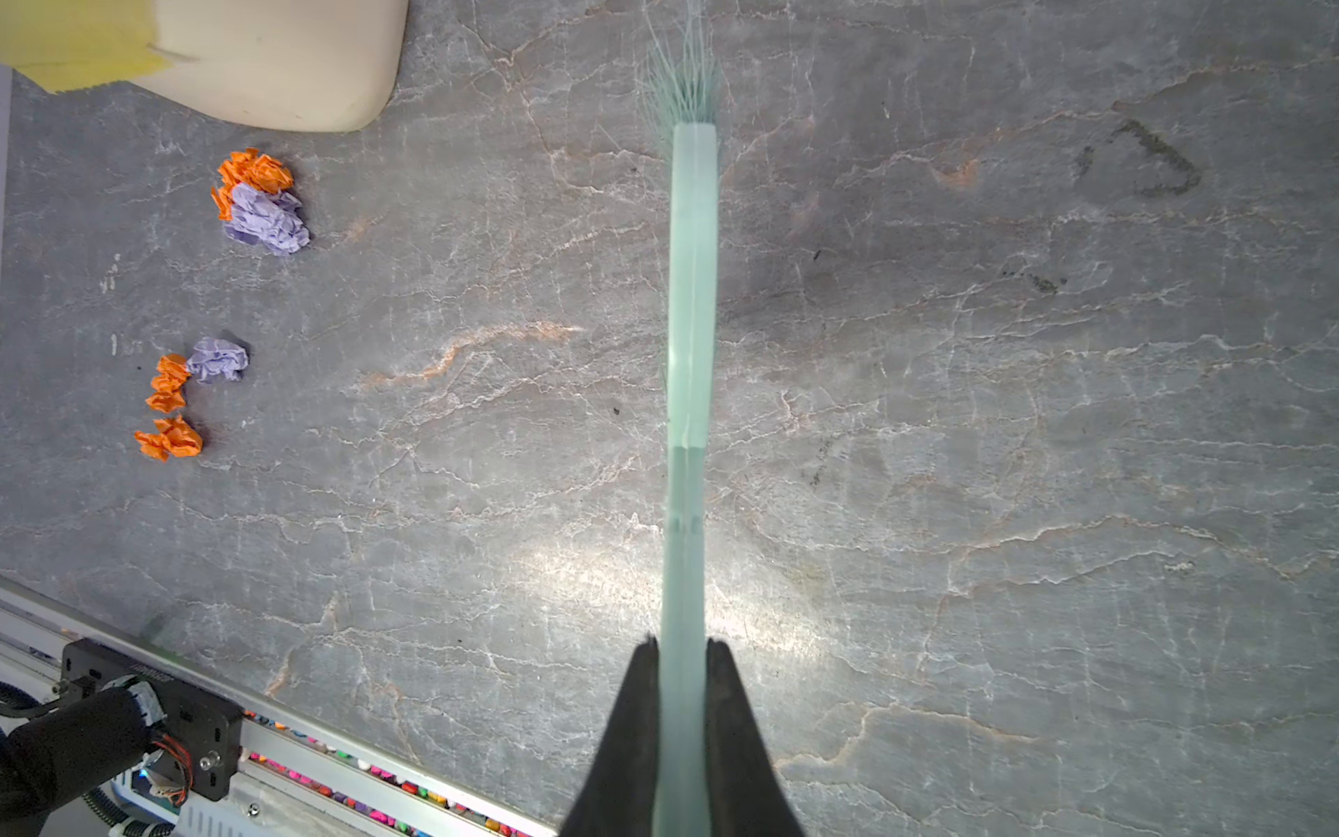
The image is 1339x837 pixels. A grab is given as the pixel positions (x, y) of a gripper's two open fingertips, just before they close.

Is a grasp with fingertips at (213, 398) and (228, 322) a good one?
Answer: Yes

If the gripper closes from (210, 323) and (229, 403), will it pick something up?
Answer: Yes

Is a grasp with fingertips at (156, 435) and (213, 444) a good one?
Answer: Yes

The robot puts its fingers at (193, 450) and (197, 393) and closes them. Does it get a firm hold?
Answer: No

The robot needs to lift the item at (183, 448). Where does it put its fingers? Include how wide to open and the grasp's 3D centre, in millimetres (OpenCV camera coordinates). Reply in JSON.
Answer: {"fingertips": [[182, 467], [183, 412]], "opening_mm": 41, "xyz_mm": [-394, 28, 373]}

